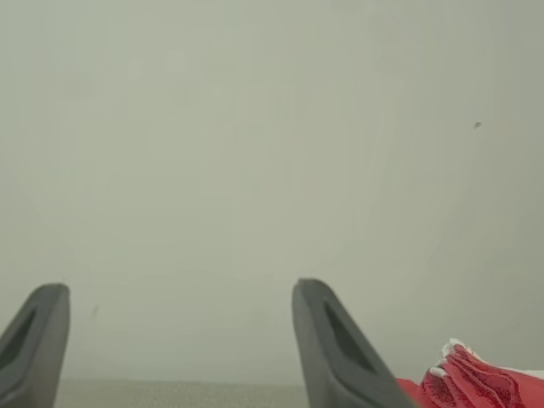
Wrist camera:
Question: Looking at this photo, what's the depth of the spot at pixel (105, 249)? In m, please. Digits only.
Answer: 0.590

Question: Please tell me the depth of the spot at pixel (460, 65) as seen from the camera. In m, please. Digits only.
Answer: 0.571

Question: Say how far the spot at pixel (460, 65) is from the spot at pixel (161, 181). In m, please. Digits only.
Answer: 0.305

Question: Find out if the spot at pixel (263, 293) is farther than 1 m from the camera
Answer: No.

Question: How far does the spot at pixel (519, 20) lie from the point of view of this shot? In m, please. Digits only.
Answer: 0.567

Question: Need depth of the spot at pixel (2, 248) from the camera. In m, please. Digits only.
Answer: 0.588

